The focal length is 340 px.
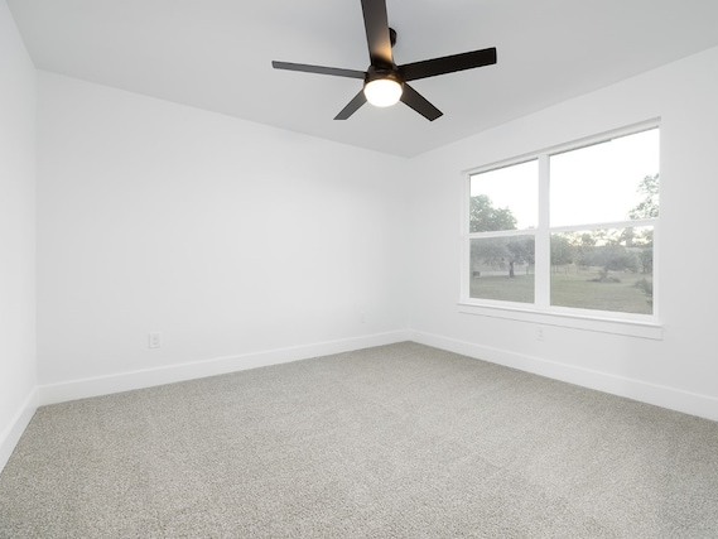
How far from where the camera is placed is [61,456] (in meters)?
1.93

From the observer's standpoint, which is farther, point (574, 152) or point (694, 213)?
point (574, 152)

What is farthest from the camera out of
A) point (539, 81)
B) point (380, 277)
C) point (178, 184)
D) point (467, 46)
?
point (380, 277)

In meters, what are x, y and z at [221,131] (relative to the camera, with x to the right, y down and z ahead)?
(-1.30, -1.31, 3.34)

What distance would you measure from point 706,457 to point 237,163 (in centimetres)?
403

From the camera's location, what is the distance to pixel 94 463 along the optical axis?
1.85 m

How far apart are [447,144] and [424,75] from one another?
234cm

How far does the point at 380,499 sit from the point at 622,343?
7.59 ft

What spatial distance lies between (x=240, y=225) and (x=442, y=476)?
279 centimetres

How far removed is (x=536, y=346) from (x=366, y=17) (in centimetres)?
300

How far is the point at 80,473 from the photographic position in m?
1.76

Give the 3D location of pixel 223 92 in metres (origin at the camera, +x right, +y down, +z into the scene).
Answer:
(-1.12, -1.48, 2.93)

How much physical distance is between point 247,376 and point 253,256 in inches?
45.7

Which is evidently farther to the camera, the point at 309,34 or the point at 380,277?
the point at 380,277

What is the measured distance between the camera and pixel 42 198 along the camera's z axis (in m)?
2.63

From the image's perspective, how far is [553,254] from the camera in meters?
3.24

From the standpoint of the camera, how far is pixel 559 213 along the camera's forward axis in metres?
3.20

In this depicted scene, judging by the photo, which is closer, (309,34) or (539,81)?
(309,34)

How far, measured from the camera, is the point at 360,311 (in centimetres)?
428

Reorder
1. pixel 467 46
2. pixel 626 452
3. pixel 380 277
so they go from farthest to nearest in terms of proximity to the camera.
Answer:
pixel 380 277 > pixel 467 46 > pixel 626 452

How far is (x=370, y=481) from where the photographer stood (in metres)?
1.65

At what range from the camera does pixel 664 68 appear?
240 cm

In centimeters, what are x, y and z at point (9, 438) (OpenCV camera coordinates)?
(-190, 92, 195)
